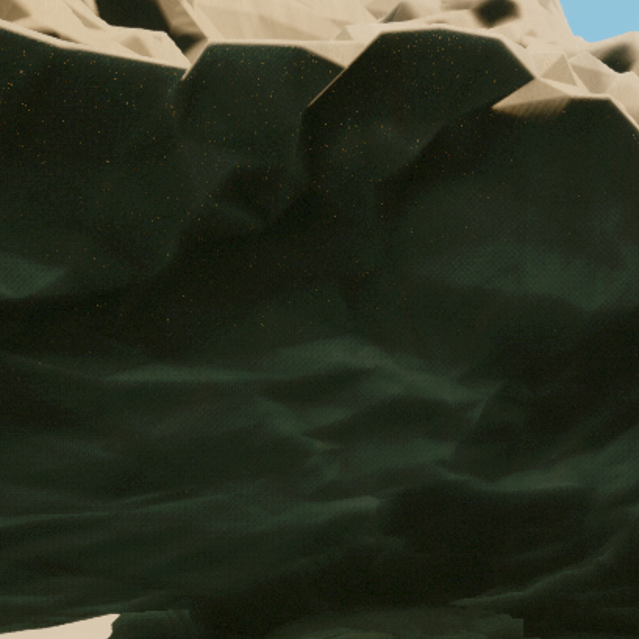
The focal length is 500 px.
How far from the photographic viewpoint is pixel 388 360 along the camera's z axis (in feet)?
19.2

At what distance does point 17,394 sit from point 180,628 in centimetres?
1002

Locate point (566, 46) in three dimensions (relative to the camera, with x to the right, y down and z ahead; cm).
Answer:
(366, -401, 760)

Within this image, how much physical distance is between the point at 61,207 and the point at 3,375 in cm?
169

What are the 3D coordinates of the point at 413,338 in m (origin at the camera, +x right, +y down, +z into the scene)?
(1.06, 0.23, 5.62)

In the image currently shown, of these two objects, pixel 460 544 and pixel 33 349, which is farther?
pixel 460 544

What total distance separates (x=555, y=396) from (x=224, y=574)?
7324mm

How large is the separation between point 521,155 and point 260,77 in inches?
93.7

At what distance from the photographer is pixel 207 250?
4114 millimetres

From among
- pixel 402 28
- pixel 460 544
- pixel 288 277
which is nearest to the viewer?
pixel 402 28

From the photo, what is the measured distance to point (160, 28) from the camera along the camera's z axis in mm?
13974

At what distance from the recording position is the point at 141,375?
4.77 metres

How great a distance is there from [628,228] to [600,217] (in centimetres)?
57

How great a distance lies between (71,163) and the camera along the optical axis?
3.66 metres

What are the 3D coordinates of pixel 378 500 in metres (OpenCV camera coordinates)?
(1.20, 3.67, 9.84)

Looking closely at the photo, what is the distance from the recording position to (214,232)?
4385mm

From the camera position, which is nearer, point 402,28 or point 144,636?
point 402,28

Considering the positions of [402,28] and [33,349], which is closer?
[402,28]

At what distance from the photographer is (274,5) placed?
1642cm

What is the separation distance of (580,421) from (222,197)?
5.90 m

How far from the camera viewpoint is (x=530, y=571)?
10.2 metres

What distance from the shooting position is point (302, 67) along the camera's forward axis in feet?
12.4

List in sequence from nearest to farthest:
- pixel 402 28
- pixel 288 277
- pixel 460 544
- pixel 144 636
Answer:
pixel 402 28, pixel 288 277, pixel 460 544, pixel 144 636
